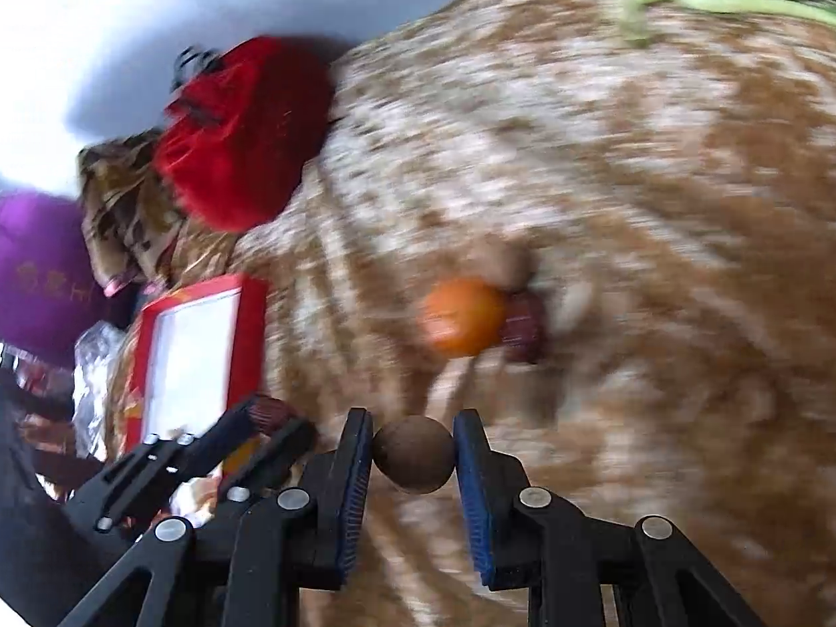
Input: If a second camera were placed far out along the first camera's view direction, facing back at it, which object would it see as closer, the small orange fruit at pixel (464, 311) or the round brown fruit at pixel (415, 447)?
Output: the small orange fruit
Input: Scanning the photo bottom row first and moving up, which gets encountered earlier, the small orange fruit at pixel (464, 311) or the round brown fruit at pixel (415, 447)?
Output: the round brown fruit
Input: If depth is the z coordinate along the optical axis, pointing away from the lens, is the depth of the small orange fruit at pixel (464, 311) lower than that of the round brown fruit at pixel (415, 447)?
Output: no
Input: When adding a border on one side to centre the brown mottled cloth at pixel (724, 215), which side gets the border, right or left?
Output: right
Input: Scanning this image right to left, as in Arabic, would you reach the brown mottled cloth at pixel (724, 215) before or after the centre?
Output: before
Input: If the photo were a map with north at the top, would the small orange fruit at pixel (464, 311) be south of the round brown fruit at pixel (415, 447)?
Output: no
